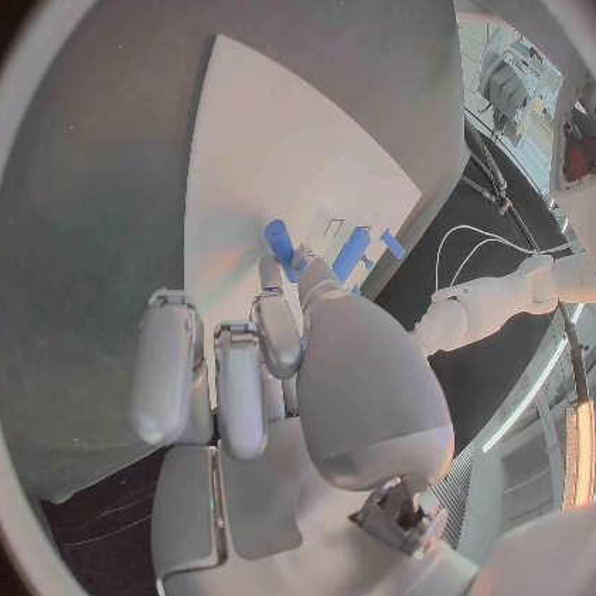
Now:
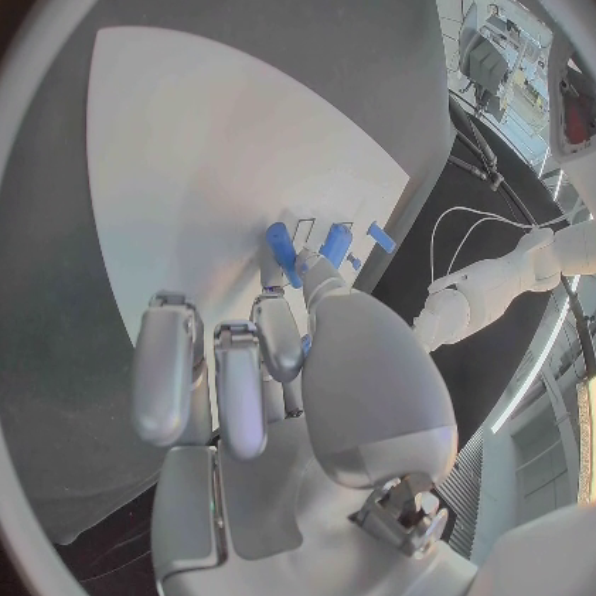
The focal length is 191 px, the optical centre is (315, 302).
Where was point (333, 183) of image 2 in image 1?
[359, 192]
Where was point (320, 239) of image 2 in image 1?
[345, 238]
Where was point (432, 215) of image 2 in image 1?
[440, 231]
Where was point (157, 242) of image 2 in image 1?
[228, 215]
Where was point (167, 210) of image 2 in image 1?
[242, 192]
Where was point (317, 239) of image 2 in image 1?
[342, 238]
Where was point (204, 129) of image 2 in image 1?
[279, 138]
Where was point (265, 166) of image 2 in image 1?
[314, 173]
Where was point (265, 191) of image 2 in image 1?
[310, 192]
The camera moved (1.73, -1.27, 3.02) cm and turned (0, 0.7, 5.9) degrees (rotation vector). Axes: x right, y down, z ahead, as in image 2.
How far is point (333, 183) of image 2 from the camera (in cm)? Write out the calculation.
Match in image 1: (359, 192)
Lens distortion: too large to triangulate
Estimated depth ~ 14.4 cm
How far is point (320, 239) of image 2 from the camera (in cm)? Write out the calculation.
Match in image 1: (345, 238)
Lens distortion: too large to triangulate
Estimated depth ~ 17.9 cm
